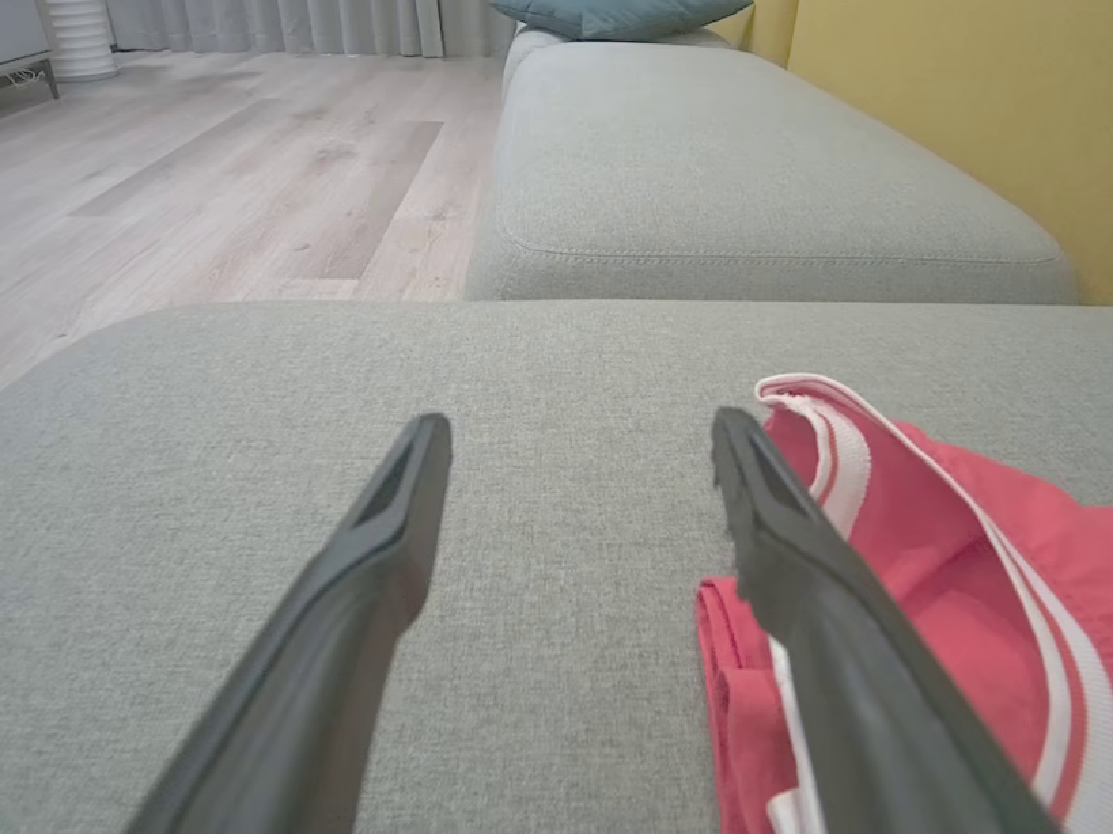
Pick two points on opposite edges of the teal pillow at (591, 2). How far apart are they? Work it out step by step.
True span ≈ 65.6 cm
Edge pixels: (491, 2), (752, 2)
Apparent span = 752 − 491 = 261 px
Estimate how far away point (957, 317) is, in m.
0.395
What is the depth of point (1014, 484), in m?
0.199
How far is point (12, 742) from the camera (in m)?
0.173
